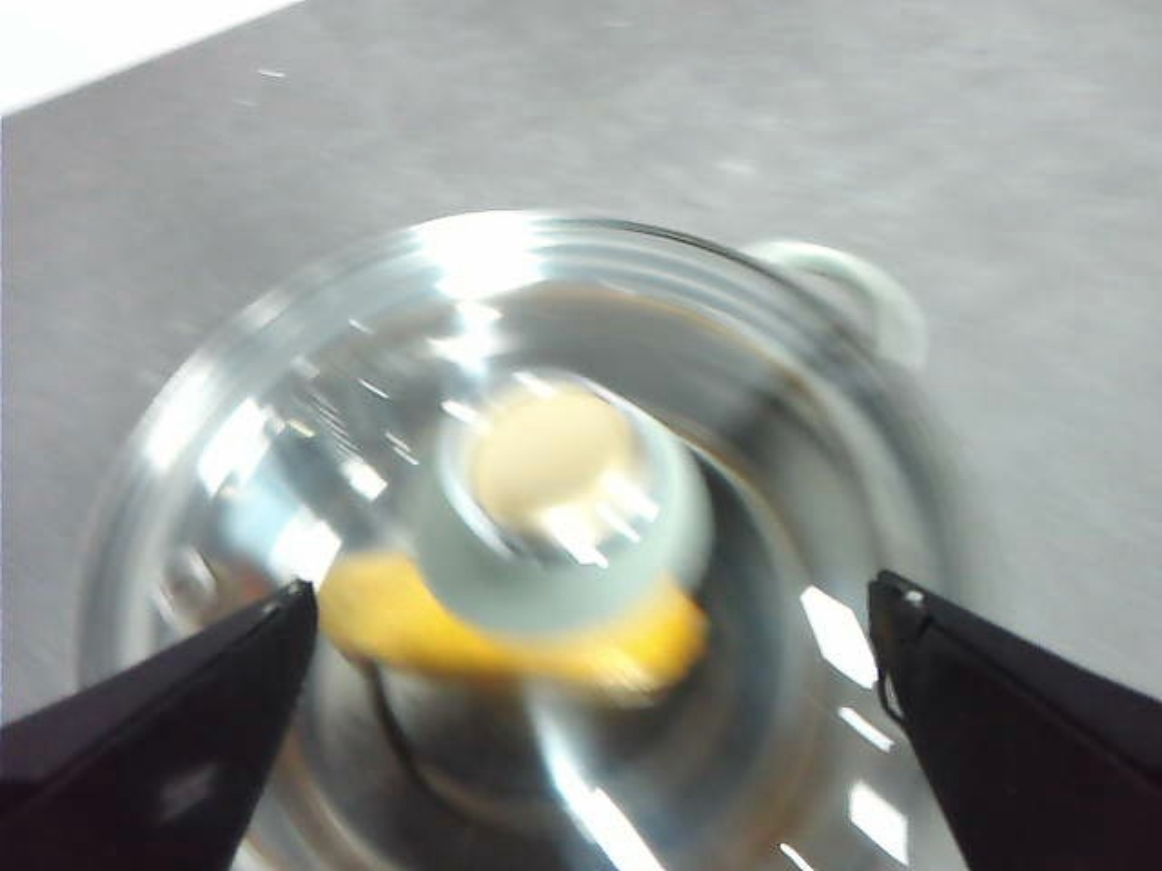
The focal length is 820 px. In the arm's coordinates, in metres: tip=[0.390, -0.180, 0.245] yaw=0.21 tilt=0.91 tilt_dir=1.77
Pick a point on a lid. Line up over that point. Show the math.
Lid: at (623, 470)
Spot straight below the gripper: (591, 785)
Gap right in the picture: about 0.007 m
Gap up in the picture: about 0.042 m
Picture right, in the arm's axes = (cos(yaw), sin(yaw)) = (cos(0.21), sin(0.21)) = (0.978, 0.208)
Picture up, in the arm's axes = (-sin(yaw), cos(yaw)) = (-0.208, 0.978)
Move = gap right * picture right + gap up * picture up = 0.007 * (0.978, 0.208) + 0.042 * (-0.208, 0.978) = (-0.002, 0.043) m
New position = tip + move = (0.390, -0.180) + (-0.002, 0.043) = (0.388, -0.137) m
Length of the move = sqrt((-0.002)^2 + 0.043^2) = 0.043 m
Lined up before moving (within 0.02 m)? 0.043 >= 0.02, so no
